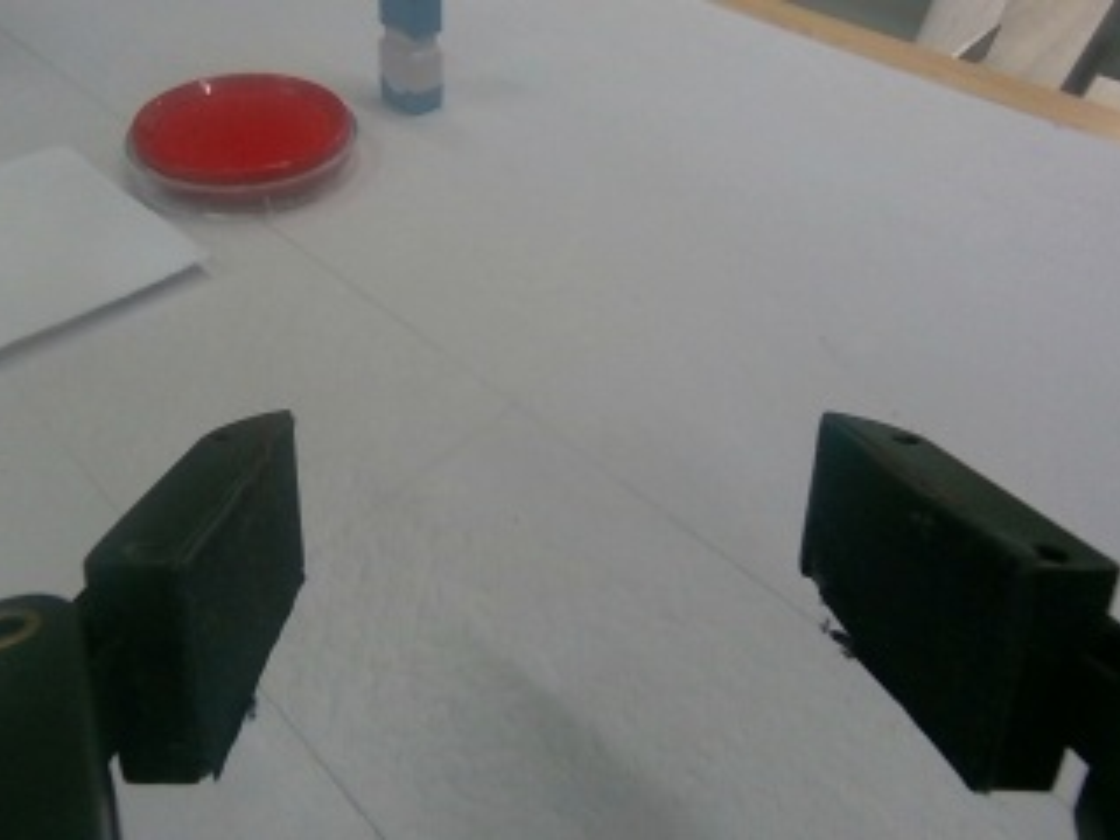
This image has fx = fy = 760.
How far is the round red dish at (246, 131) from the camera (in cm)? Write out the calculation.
Real span ≈ 7.7 cm
Edges: (131, 131), (351, 131)
Span in the image = 351 - 131 = 220 px
Depth = focal length × real span / span in the image = 760 × 7.7 / 220 = 26.6 cm
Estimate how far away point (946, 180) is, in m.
0.295
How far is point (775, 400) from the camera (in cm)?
20.9
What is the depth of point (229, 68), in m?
0.333
